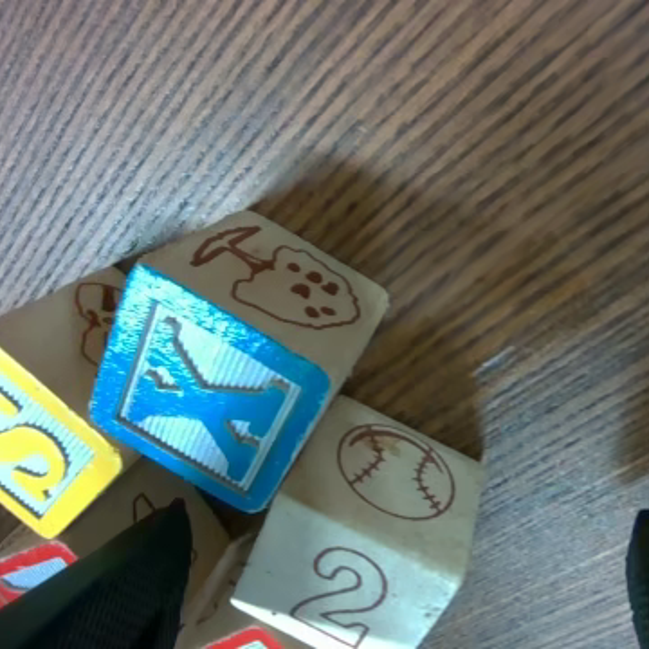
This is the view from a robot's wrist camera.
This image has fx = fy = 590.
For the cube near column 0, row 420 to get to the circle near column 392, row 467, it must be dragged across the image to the right.
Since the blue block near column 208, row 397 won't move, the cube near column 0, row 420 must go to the right in the image to meet it.
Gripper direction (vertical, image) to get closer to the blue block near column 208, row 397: up.
